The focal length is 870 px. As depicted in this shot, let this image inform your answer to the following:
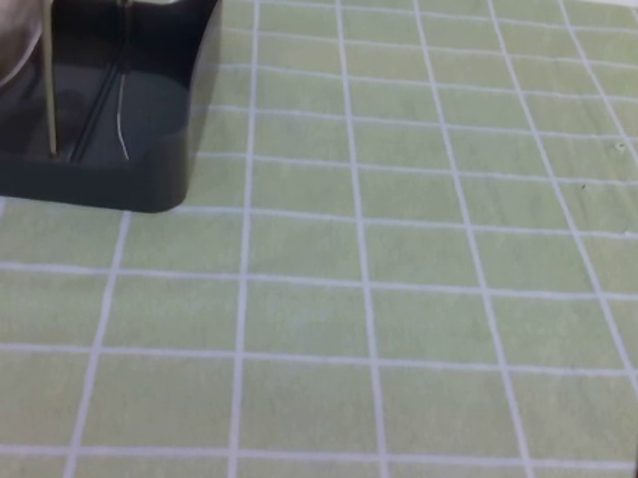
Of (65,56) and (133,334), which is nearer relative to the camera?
(133,334)

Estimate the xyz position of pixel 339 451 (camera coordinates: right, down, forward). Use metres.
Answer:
(0.007, 0.073, 0.298)

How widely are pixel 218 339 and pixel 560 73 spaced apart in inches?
11.84

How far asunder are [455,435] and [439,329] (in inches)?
2.00

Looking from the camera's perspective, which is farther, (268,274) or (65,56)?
(65,56)

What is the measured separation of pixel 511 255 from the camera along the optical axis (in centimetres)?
38.9

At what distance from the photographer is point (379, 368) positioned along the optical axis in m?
0.328

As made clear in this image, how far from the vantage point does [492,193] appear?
422mm

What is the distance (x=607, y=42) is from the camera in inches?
22.16

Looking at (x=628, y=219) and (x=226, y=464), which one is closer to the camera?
(x=226, y=464)

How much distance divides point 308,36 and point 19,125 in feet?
0.581

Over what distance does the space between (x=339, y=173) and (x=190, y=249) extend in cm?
9.0

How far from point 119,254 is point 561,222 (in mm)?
206

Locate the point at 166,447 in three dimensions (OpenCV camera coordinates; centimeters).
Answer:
(-5.0, 6.9, 29.0)

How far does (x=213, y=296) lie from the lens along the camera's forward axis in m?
0.343

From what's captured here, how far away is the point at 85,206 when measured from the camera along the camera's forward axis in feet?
1.220

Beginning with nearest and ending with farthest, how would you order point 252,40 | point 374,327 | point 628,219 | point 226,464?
point 226,464, point 374,327, point 628,219, point 252,40

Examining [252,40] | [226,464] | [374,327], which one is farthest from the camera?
[252,40]

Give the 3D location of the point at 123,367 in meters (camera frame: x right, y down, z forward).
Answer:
(-0.069, 0.045, 0.312)

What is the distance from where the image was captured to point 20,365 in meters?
0.306

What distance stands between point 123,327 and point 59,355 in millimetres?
25

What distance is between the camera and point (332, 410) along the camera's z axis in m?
0.310

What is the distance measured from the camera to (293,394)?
31.3cm
